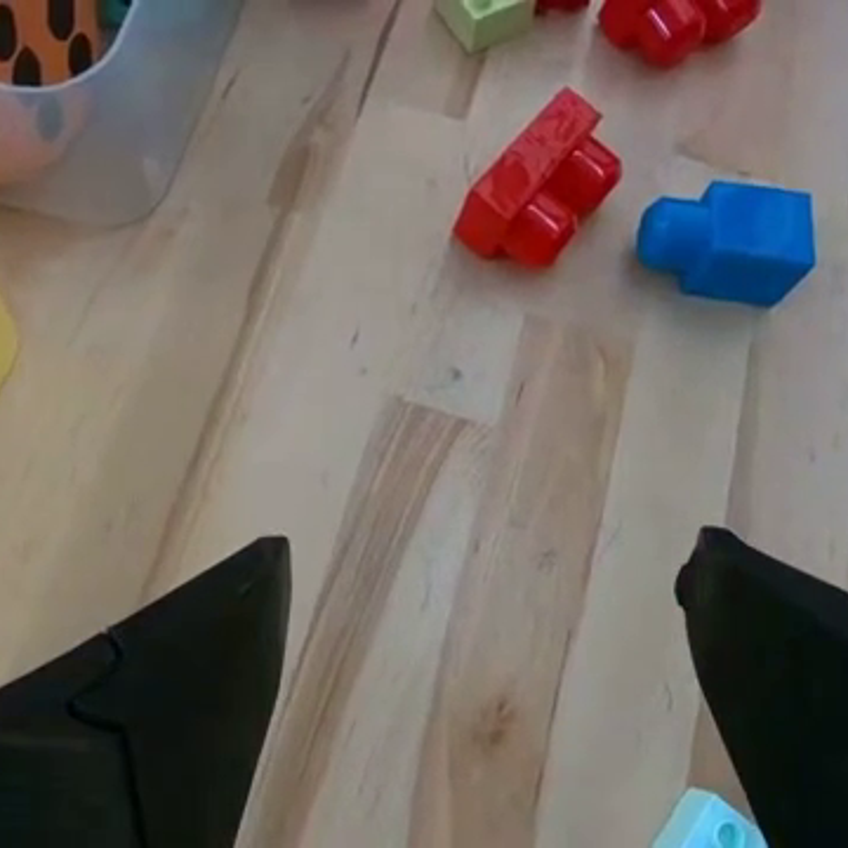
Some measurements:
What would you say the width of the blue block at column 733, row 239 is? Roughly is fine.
4 cm
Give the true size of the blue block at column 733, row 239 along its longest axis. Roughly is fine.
6 cm
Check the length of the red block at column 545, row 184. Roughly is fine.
7 cm
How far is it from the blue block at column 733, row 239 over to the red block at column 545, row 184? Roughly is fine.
7 cm
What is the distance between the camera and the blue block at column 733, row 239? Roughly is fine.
27 cm
